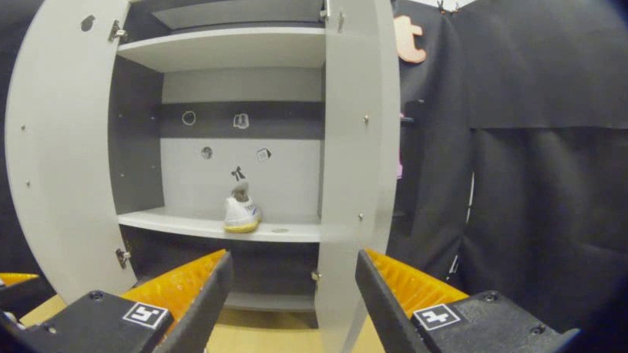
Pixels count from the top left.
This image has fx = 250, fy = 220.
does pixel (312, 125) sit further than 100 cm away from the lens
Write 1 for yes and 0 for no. 0
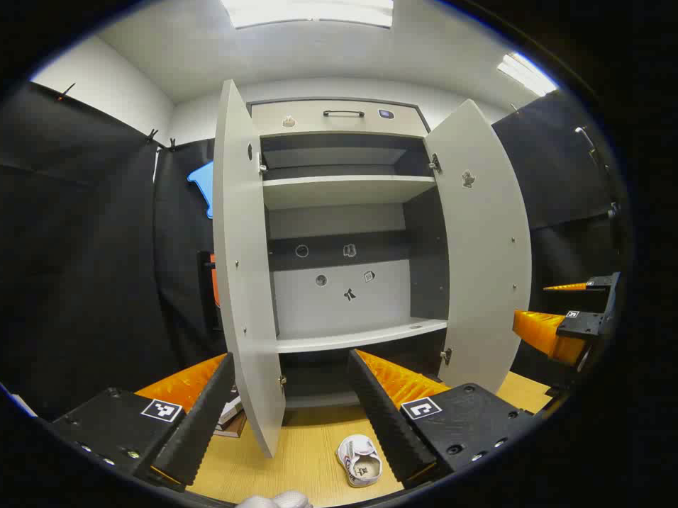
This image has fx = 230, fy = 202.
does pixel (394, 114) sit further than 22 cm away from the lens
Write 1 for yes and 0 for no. 1
